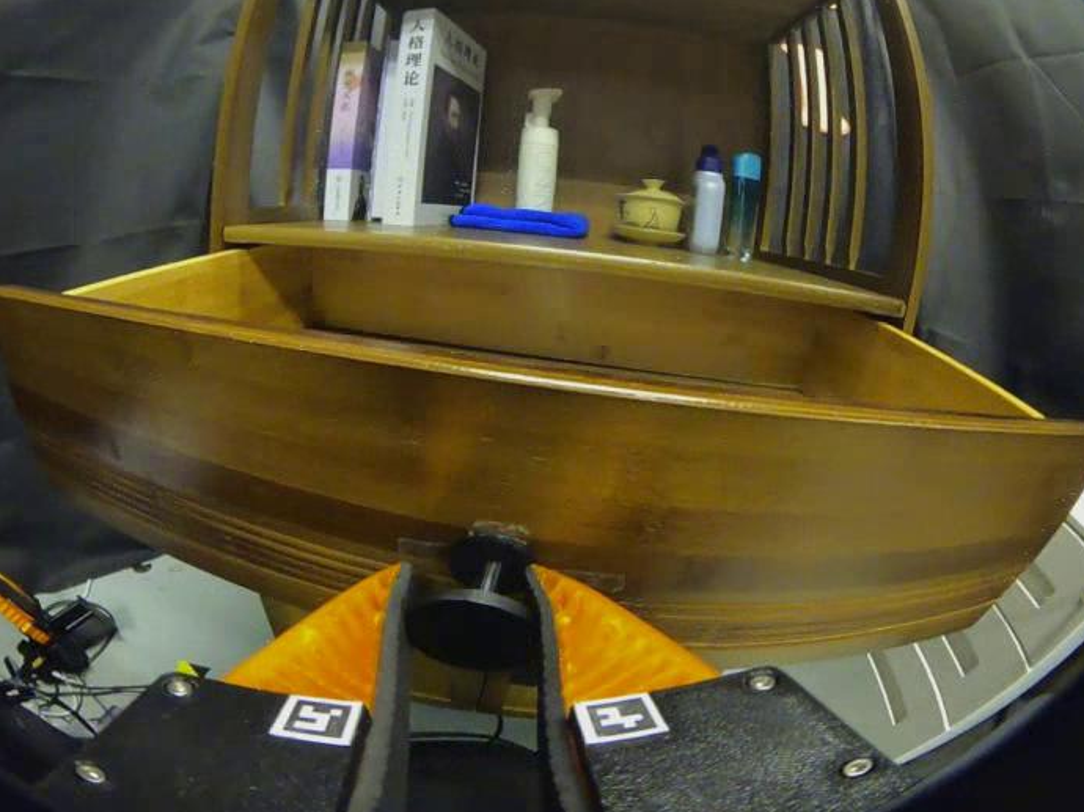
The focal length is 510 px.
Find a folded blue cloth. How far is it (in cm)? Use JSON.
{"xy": [522, 222], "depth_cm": 47.9}
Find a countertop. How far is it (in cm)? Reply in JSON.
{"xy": [797, 278], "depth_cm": 31.2}
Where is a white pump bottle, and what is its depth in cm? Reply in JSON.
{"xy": [538, 153], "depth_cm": 50.3}
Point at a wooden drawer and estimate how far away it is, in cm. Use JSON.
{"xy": [545, 459], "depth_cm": 12.6}
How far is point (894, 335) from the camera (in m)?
0.241
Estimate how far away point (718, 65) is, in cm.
50.5
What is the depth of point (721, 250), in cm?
50.1
